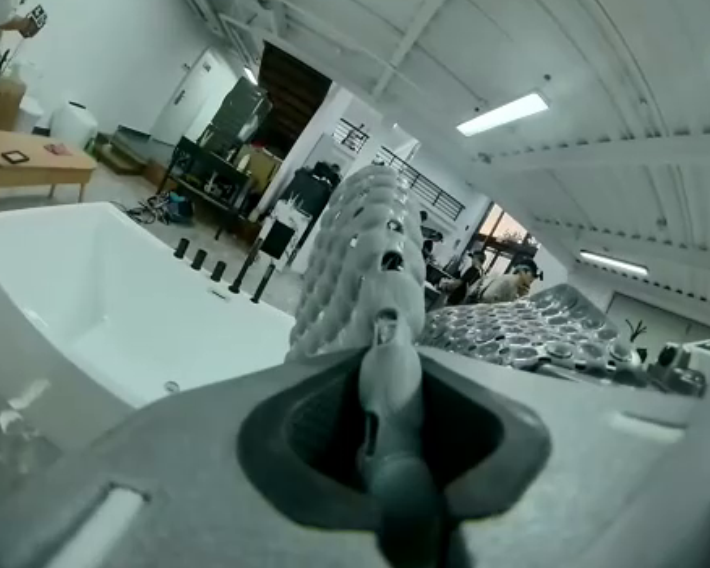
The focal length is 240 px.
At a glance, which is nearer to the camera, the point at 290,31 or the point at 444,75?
the point at 444,75

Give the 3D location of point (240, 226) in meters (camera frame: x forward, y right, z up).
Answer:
(3.122, -1.549, 0.720)

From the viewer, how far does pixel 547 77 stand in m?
1.08

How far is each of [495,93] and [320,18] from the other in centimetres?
213.9

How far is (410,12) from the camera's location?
3.910ft

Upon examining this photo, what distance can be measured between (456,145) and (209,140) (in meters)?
3.43

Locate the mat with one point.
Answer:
(365, 257)

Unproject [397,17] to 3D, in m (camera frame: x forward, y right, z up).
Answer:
(1.305, 0.303, 2.267)

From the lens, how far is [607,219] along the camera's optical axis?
2191 millimetres

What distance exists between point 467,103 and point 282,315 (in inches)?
106.67

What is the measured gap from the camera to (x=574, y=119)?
1.26 metres

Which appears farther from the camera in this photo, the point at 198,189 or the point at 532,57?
the point at 198,189

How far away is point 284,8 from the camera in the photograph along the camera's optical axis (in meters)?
1.77

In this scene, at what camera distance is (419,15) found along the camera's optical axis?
107.5 centimetres

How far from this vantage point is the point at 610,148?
46.62 inches

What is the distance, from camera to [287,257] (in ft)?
9.62

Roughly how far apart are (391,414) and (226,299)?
1100 millimetres

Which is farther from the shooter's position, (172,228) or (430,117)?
(430,117)

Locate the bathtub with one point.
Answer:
(78, 309)
